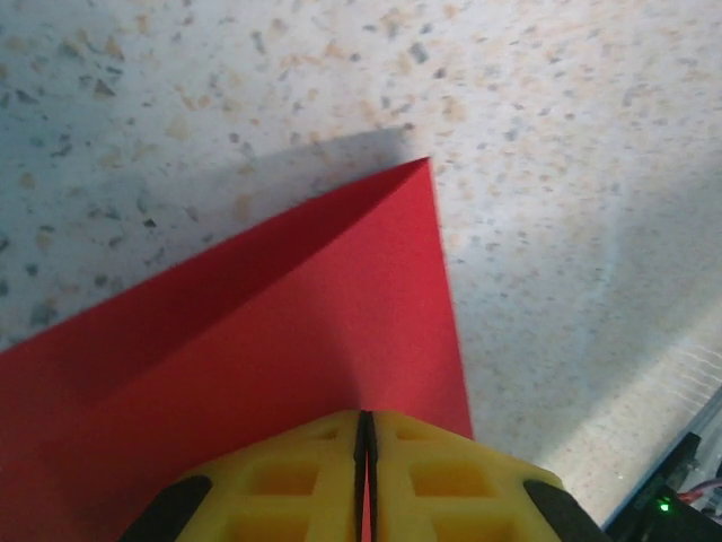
pixel column 601, row 313 to pixel column 695, row 250 dist (inches): 4.0
pixel column 477, row 211 range from camera (inches): 4.7
pixel column 695, row 250 farther than pixel column 363, row 248 by (inches): 6.2
est. distance pixel column 482, row 414 to pixel column 166, row 157 (inches): 5.5
lens-to-pixel column 269, row 175 distance (inches): 3.2
pixel column 482, row 414 or pixel column 166, row 157 farther away: pixel column 482, row 414
pixel column 477, row 211 distance from pixel column 363, row 248 (inches): 1.8
viewer distance to pixel column 601, row 313 (inches): 7.8
